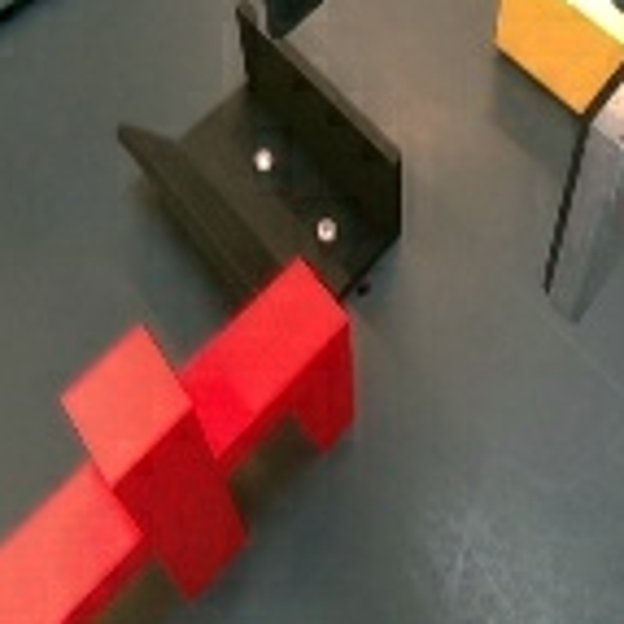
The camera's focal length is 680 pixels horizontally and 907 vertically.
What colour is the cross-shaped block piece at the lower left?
Red
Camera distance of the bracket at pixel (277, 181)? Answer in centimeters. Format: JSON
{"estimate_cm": 37.1}
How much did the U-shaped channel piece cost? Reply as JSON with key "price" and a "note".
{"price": null, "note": "Can't tell the price from a photo"}
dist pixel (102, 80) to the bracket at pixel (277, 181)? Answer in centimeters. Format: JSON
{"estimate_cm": 13.0}
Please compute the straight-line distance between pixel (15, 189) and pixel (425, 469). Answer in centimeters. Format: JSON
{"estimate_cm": 25.4}
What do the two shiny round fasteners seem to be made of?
Metal
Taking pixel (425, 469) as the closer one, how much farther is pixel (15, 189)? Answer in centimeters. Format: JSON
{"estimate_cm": 8.5}
